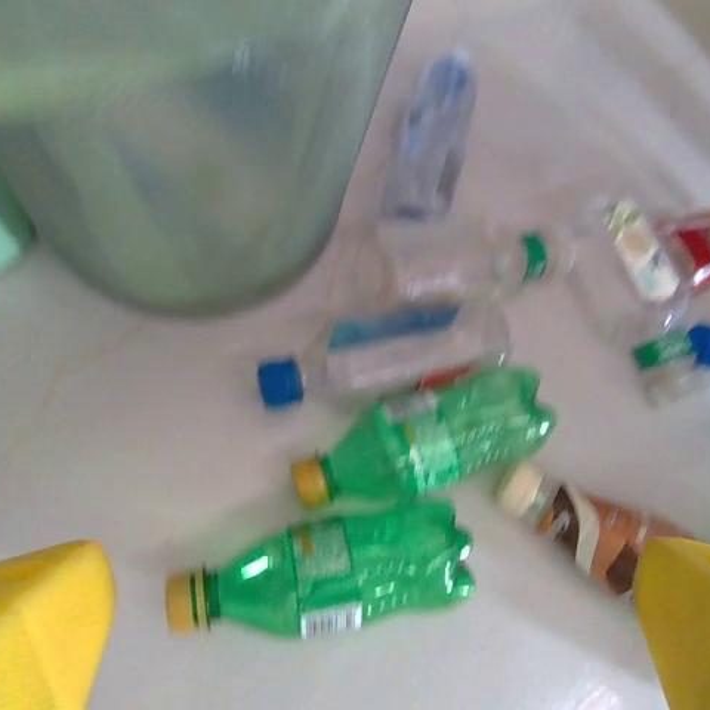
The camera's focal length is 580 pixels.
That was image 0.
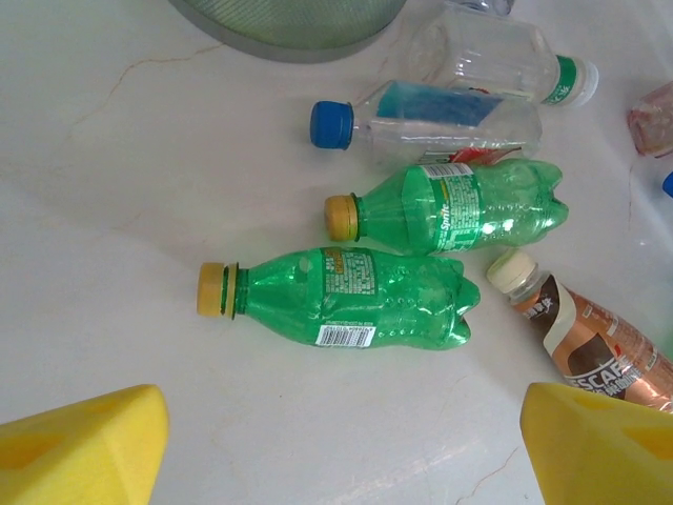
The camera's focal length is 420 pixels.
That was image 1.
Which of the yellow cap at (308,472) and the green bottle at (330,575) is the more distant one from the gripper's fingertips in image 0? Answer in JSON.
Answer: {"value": "yellow cap"}
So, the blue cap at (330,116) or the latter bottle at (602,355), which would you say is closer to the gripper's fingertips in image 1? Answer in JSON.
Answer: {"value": "blue cap"}
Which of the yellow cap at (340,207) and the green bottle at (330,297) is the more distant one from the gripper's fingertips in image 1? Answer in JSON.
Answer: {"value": "yellow cap"}
